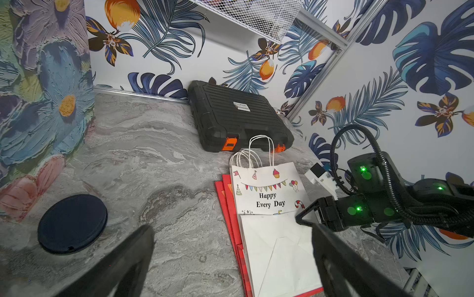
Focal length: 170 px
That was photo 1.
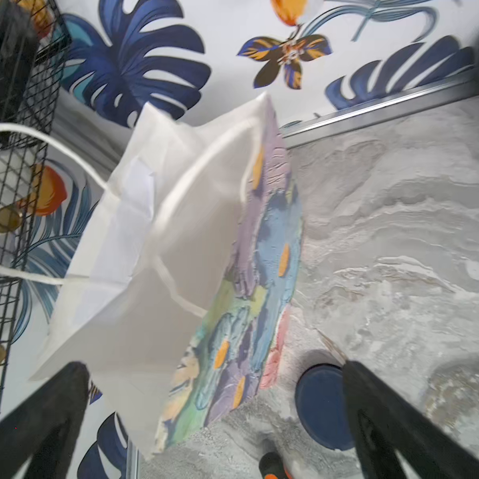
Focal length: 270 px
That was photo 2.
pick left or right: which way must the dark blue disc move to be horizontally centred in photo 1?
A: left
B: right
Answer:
B: right
